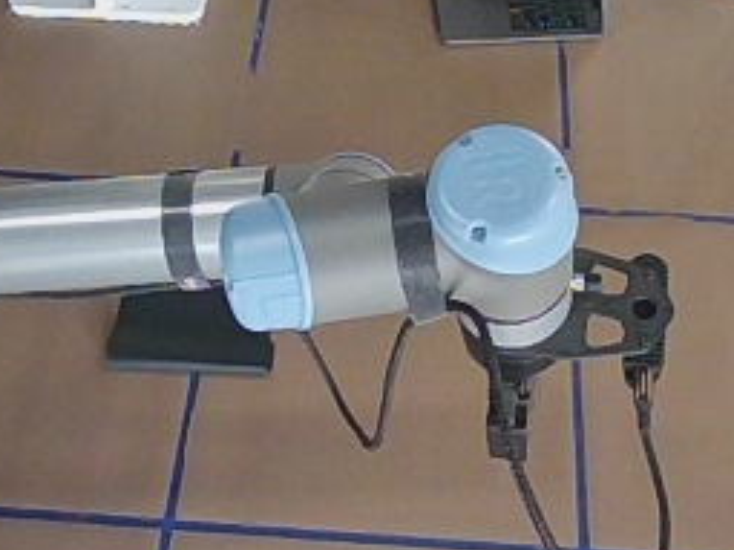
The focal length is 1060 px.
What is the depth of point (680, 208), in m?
1.240
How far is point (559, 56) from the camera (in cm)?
138.1
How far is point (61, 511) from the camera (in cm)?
103.0
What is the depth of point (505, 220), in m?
0.532
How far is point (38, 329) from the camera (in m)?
1.150
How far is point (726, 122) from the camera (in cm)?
131.3
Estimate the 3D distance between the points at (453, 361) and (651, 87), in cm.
47.5
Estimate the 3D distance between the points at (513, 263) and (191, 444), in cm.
61.7
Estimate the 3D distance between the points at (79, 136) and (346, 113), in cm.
32.9
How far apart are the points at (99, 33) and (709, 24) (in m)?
0.809
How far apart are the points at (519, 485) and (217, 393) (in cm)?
32.1
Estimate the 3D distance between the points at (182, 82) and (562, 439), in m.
0.651
